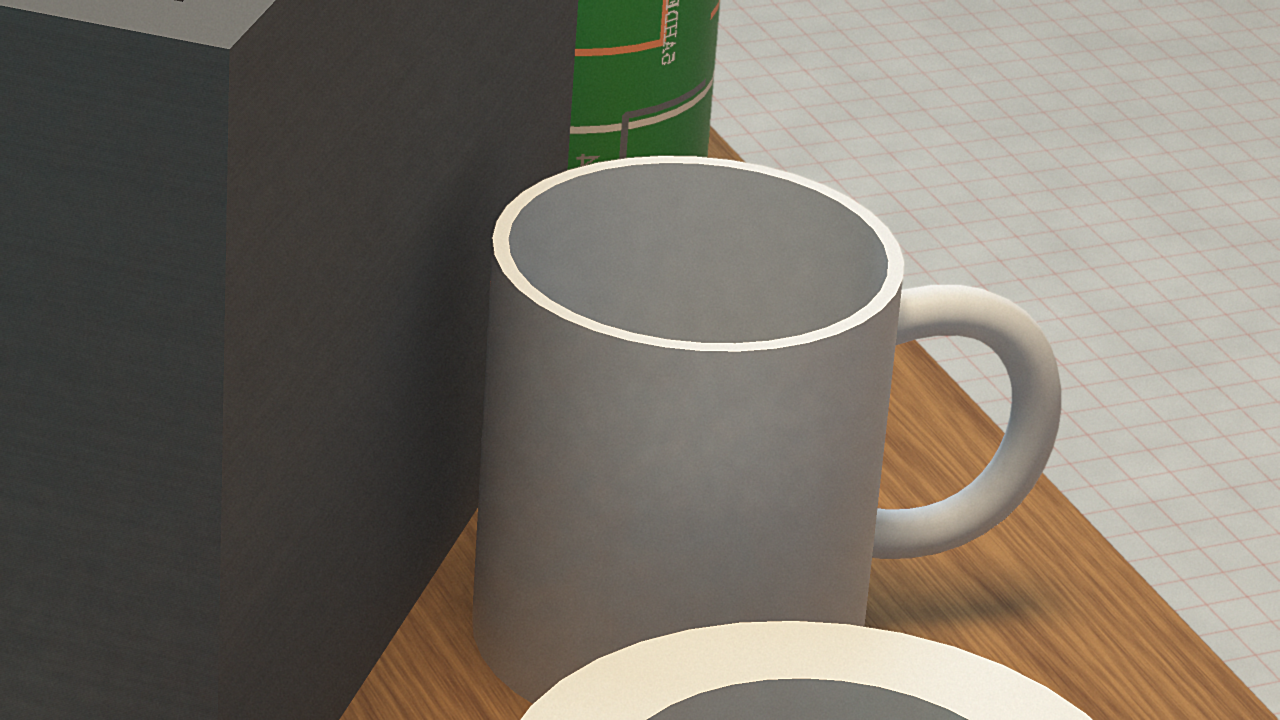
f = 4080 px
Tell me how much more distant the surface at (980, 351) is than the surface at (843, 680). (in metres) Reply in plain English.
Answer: Along the viewing axis, the surface at (980, 351) lies beyond the surface at (843, 680) by 1.775 m.
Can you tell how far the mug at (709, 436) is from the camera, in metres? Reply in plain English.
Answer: The estimated depth of the mug at (709, 436) from the camera is 0.751 m.
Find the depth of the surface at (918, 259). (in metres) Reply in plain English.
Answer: The distance between the camera and the surface at (918, 259) comes out to 2.595 m.
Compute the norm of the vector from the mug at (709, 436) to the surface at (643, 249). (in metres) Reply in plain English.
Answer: From the mug at (709, 436) to the surface at (643, 249) it is 0.075 m.
